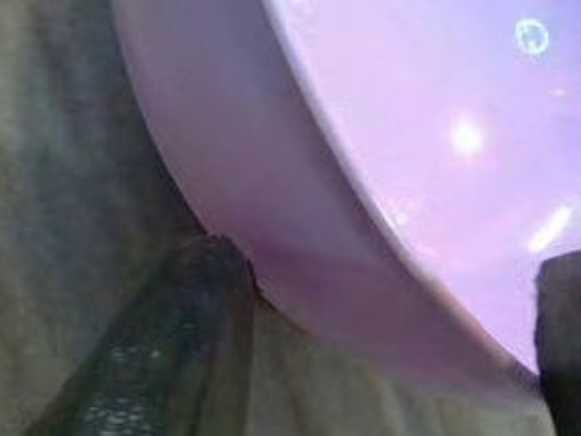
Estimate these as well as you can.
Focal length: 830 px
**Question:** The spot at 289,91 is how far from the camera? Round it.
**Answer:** 3 in

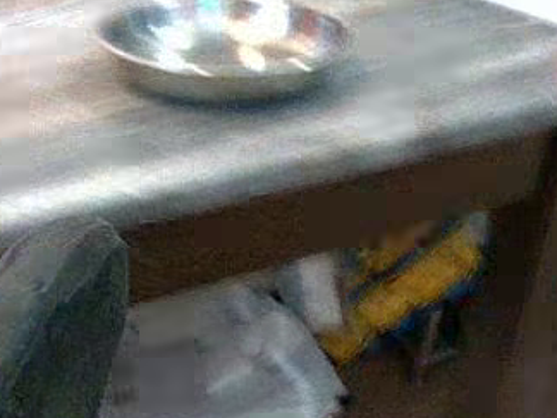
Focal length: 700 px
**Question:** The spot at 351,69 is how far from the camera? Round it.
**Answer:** 18 in

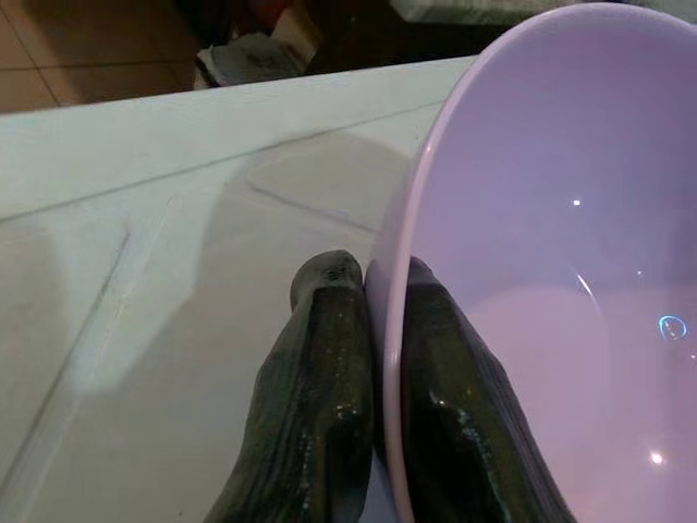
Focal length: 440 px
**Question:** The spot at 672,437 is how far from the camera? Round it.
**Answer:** 6 in

